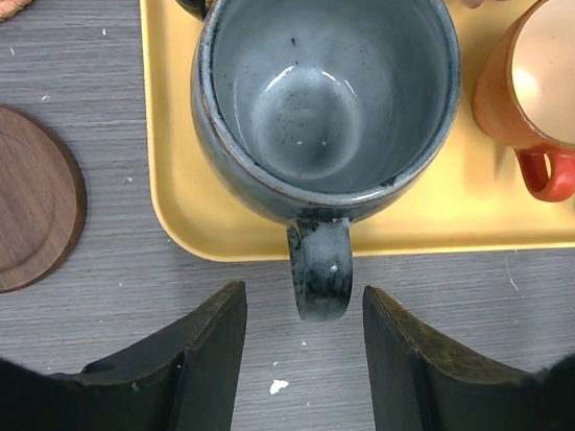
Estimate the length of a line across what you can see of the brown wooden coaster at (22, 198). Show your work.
True span ≈ 7.8 cm
Edge pixels: (30, 118), (30, 284)
Span in the image = 284 − 118 = 166 px
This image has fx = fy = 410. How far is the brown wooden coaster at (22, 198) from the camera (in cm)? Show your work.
Depth = focal length × true span / span in the image = 410 × 7.8 / 166 = 19.3 cm
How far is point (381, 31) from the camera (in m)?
0.147
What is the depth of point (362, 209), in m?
0.133
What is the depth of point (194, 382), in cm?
8.3
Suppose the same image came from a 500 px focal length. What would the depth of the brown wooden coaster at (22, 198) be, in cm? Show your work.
Depth = focal length × true span / span in the image = 500 × 7.8 / 166 = 23.5 cm
